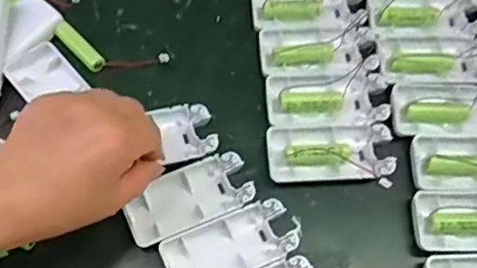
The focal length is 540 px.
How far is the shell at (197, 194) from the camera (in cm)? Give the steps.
Edge pixels: (131, 234), (253, 182)
Real size ≈ 9.9 cm
Size in the image = sqrt((253 - 131)^2 + (234 - 182)^2) = 133 px
Depth = focal length * real size / size in the image = 540 * 9.9 / 133 = 40.2 cm
